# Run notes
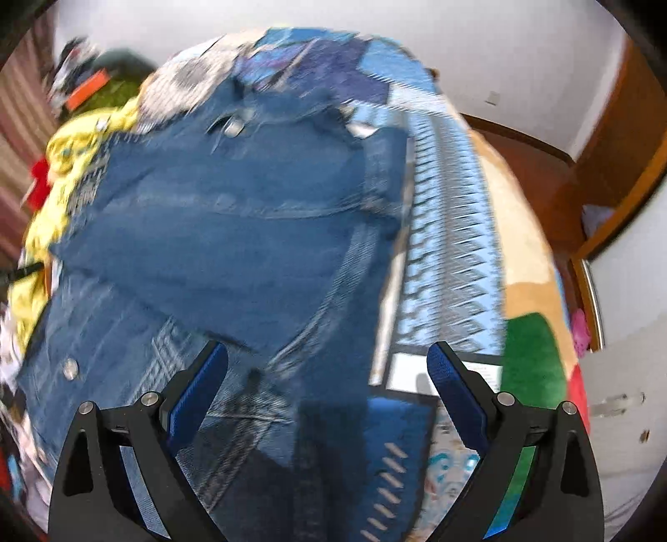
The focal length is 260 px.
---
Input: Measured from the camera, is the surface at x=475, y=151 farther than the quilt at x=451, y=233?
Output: yes
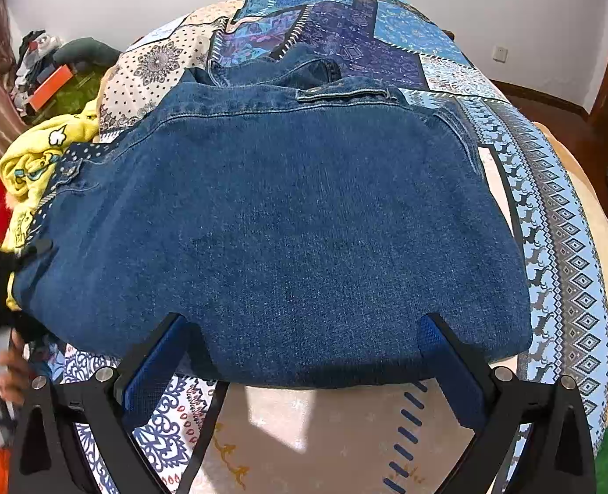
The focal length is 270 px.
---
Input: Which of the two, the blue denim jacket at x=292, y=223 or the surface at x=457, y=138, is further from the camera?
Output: surface at x=457, y=138
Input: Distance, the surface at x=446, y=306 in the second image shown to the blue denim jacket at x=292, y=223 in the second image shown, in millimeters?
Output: 86
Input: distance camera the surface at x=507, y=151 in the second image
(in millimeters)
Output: 180
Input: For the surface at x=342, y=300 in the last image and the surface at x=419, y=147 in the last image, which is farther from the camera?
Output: surface at x=419, y=147 in the last image
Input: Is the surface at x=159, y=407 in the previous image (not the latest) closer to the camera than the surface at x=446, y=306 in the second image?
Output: yes
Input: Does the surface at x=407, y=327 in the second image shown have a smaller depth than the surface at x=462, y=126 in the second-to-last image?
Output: yes
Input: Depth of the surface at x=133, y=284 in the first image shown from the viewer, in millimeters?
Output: 176
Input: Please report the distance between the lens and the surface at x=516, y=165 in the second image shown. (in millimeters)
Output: 169
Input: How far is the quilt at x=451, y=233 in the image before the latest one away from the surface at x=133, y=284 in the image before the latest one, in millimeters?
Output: 279
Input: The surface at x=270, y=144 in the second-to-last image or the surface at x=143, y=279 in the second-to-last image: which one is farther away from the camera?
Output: surface at x=270, y=144 in the second-to-last image
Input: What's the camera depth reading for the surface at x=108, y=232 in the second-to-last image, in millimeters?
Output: 217
